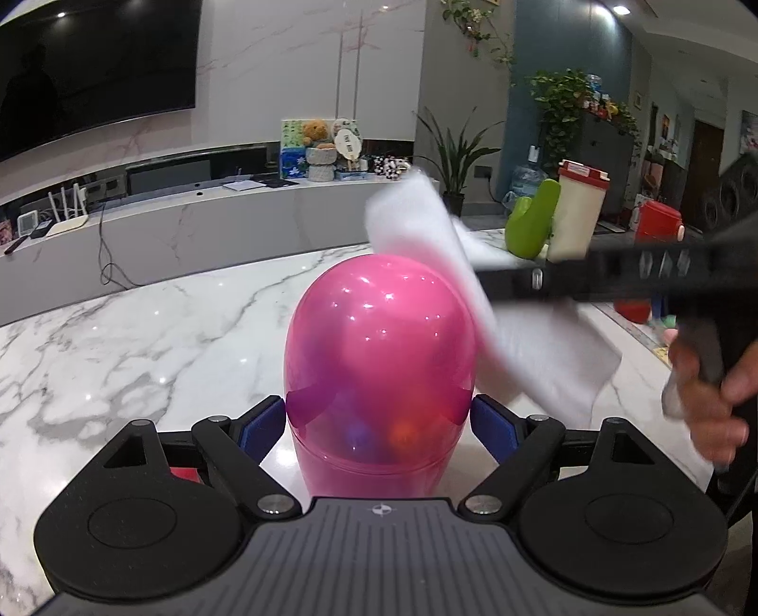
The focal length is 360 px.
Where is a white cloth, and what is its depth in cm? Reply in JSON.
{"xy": [543, 351], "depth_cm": 15.8}
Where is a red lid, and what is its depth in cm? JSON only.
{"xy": [577, 172], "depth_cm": 45.4}
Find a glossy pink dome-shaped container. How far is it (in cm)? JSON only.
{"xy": [380, 354], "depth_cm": 10.6}
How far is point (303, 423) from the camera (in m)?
0.12
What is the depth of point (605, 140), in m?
2.35
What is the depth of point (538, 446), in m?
0.08
